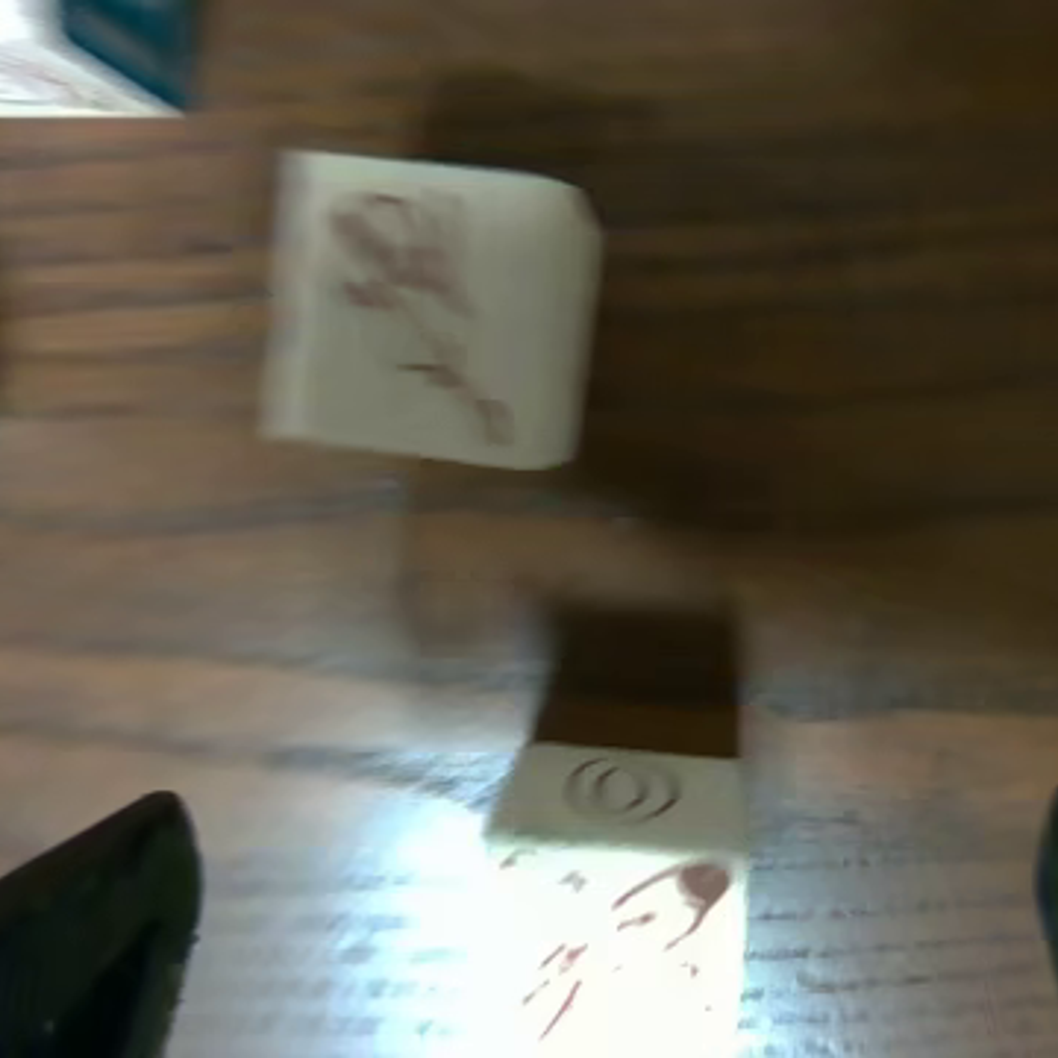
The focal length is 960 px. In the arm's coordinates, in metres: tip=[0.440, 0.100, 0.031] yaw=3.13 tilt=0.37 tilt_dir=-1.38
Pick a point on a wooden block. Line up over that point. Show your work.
Wooden block: pixel (618, 821)
Where the gripper would land: (609, 817)
Offset right in the image ≈ 0.001 m
Offset up in the image ≈ -0.002 m
Image right, in the arm's axes = (cos(yaw), sin(yaw)) = (cos(3.13), sin(3.13)) = (-1.000, 0.012)
Image up, in the arm's axes = (-sin(yaw), cos(yaw)) = (-0.012, -1.000)
Move = offset right · image right + offset up · image up = 0.001 · (-1.000, 0.012) + (-0.002) · (-0.012, -1.000) = (-0.001, 0.002) m
Goal = tip + move = (0.440, 0.100) + (-0.001, 0.002) = (0.439, 0.102) m
Length of the move = √((-0.001)² + 0.002²) = 0.002 m
Lined up before moving (within 0.02 m)? 0.002 < 0.02, so yes
